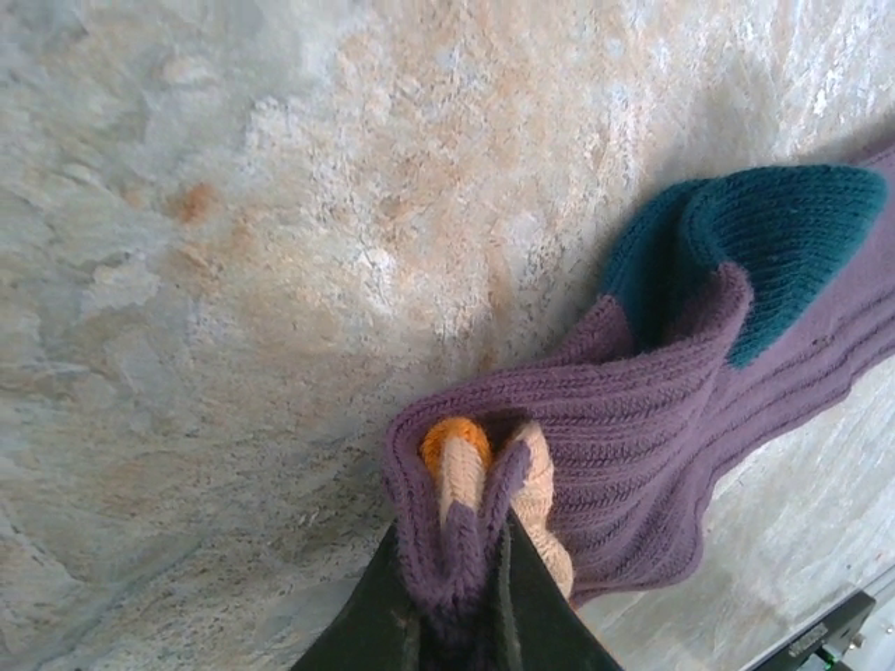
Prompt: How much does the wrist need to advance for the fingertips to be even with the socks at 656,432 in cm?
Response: 1 cm

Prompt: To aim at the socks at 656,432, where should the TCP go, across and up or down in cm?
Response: right by 4 cm / up by 1 cm

